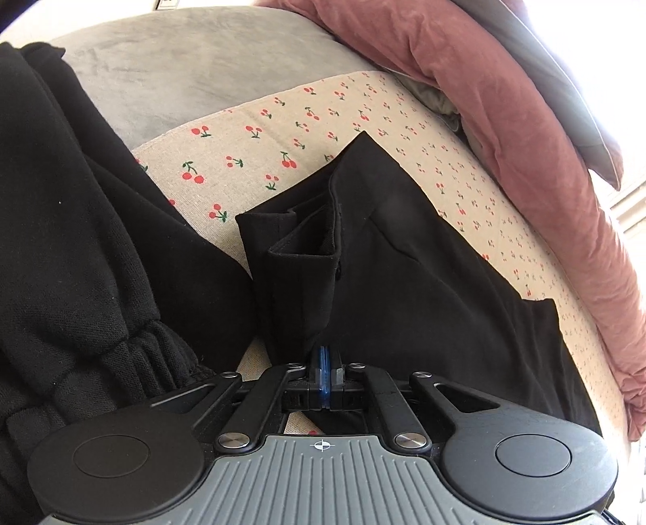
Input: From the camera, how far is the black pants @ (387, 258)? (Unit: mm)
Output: 200 millimeters
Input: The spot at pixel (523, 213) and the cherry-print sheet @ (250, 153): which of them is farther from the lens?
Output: the spot at pixel (523, 213)
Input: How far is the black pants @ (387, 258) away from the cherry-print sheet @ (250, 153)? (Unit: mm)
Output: 120 millimeters
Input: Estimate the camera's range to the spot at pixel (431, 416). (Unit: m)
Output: 0.07 meters
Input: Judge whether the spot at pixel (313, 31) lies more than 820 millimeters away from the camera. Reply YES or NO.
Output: NO
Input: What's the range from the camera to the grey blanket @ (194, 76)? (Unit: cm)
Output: 20 centimeters
